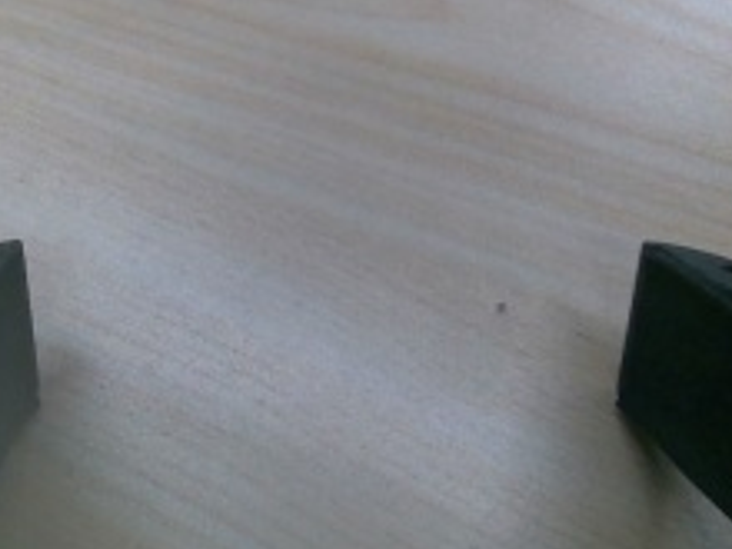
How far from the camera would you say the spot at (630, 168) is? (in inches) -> 5.0 inches
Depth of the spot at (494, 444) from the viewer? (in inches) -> 4.1 inches
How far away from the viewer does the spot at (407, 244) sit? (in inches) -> 4.5 inches
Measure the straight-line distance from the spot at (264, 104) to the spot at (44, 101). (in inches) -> 1.5 inches
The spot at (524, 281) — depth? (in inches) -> 4.5 inches
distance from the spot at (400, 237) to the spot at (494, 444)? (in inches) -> 1.3 inches
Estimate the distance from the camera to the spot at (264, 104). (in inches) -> 4.9 inches
